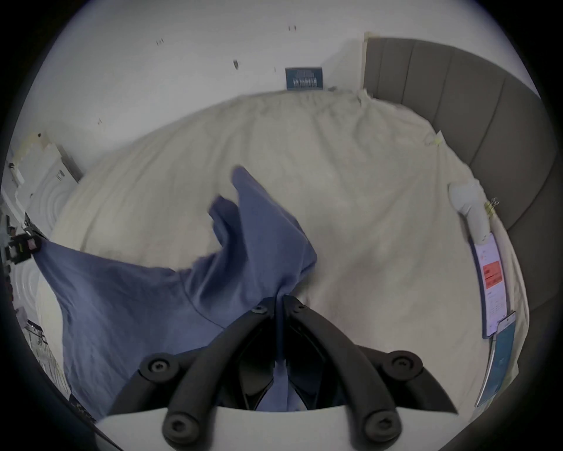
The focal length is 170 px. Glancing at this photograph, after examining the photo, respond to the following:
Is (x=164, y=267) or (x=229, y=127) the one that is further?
(x=229, y=127)

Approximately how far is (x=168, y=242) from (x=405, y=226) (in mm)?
315

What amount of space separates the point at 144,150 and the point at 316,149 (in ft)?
1.994

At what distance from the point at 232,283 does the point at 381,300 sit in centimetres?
15.0

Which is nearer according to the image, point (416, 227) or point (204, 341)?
point (204, 341)

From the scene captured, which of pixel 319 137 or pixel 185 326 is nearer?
pixel 185 326

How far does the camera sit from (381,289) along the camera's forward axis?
0.466 feet

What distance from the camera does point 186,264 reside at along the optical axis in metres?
0.180

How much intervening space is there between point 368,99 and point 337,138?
33.5cm

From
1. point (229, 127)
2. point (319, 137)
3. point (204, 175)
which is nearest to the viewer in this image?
point (204, 175)

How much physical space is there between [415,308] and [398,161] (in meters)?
0.235

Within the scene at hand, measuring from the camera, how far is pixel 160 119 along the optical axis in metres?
0.635

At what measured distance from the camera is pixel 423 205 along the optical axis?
181 millimetres

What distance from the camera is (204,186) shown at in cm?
24.8

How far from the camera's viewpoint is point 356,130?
0.291 metres

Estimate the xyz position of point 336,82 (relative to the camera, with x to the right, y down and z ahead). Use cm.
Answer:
(27.2, -70.8, 59.5)

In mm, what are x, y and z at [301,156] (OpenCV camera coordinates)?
(33, -115, 259)

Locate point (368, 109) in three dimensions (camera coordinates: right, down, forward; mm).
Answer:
(248, -333, 357)

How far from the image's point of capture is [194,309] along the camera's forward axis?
0.143m

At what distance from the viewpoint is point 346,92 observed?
1.703 ft

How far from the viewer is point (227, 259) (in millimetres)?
160

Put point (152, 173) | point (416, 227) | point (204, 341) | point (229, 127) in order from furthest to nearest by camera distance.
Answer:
point (229, 127)
point (152, 173)
point (416, 227)
point (204, 341)

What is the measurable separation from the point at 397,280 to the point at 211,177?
0.300 meters
